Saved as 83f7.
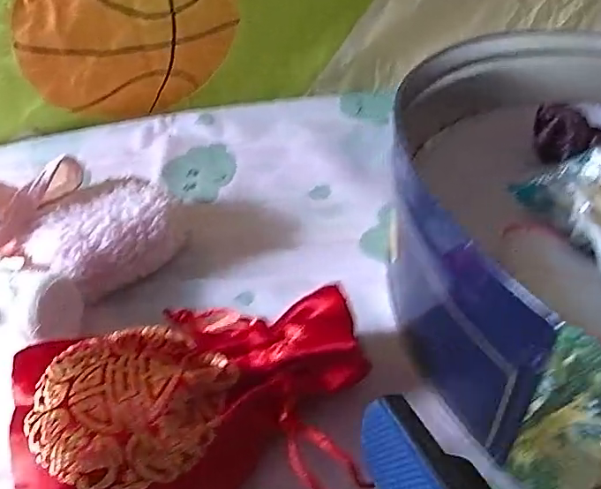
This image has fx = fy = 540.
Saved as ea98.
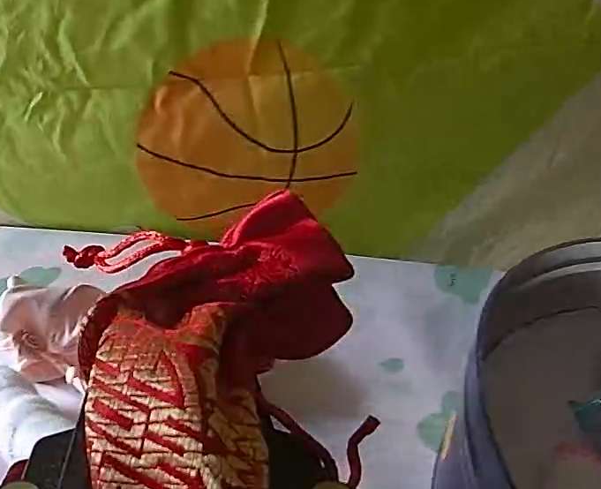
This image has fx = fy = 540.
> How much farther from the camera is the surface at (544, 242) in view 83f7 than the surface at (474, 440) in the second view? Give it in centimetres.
3.3 cm
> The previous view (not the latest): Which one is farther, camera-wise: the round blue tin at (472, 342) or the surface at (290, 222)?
The surface at (290, 222)
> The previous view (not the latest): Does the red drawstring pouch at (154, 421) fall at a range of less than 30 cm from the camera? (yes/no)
Yes
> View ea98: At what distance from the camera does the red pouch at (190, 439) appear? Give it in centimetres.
About 8.4 cm
